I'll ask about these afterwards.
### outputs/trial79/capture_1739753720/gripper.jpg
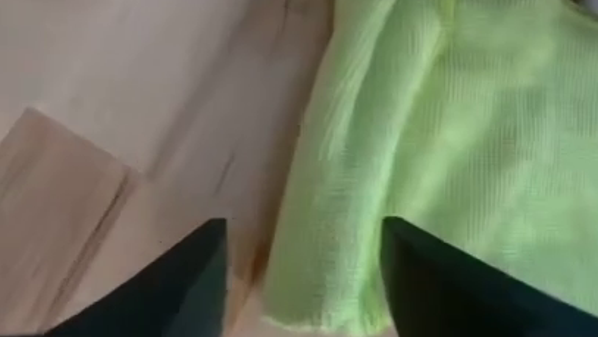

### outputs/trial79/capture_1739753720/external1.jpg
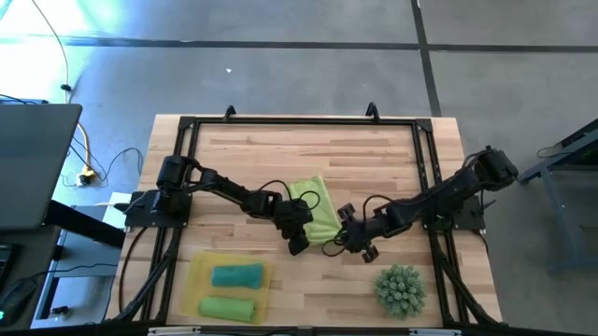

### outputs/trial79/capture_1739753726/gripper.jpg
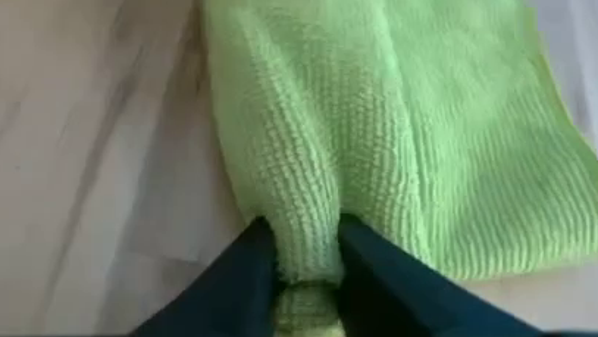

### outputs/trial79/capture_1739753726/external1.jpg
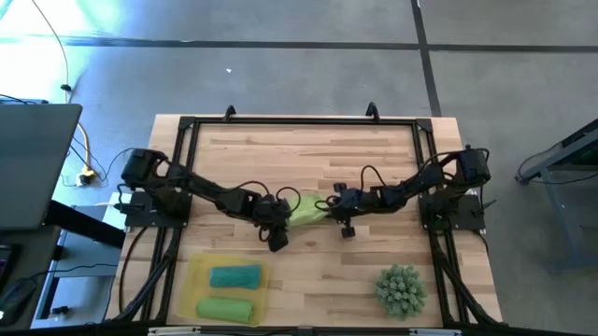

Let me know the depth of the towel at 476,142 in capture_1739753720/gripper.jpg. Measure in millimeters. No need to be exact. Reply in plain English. The towel at 476,142 in capture_1739753720/gripper.jpg lies at roughly 178 mm from the camera.
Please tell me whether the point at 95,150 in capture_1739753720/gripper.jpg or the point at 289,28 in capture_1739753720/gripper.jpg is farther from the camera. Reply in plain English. Between the point at 289,28 in capture_1739753720/gripper.jpg and the point at 95,150 in capture_1739753720/gripper.jpg, the one that lies farther from the camera is the point at 289,28 in capture_1739753720/gripper.jpg.
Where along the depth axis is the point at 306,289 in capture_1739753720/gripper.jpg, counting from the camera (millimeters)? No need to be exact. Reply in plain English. The z-distance from the camera to the point at 306,289 in capture_1739753720/gripper.jpg is 145 mm.
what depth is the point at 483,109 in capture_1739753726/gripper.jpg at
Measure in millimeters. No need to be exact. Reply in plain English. Along the camera's viewing axis, the point at 483,109 in capture_1739753726/gripper.jpg is 145 mm out.
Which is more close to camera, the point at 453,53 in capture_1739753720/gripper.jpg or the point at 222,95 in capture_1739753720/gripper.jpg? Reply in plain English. From the camera's viewpoint, the closer of the point at 453,53 in capture_1739753720/gripper.jpg and the point at 222,95 in capture_1739753720/gripper.jpg is the point at 222,95 in capture_1739753720/gripper.jpg.
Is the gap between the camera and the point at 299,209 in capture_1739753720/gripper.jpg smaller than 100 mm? no
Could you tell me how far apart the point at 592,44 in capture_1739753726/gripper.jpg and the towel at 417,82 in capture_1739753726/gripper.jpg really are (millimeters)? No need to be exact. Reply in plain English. The segment joining the point at 592,44 in capture_1739753726/gripper.jpg and the towel at 417,82 in capture_1739753726/gripper.jpg has a length of 69 mm.
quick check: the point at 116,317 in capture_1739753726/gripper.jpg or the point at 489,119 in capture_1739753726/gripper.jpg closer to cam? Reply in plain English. Between the point at 489,119 in capture_1739753726/gripper.jpg and the point at 116,317 in capture_1739753726/gripper.jpg, the nearer to the camera turns out to be the point at 116,317 in capture_1739753726/gripper.jpg.
